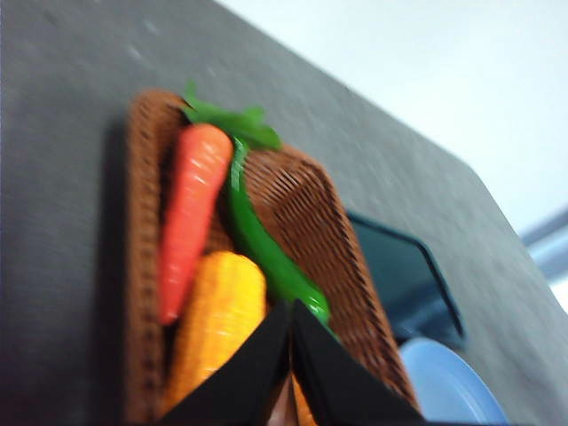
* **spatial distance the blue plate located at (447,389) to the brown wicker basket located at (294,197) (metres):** 0.259
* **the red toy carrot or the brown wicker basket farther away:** brown wicker basket
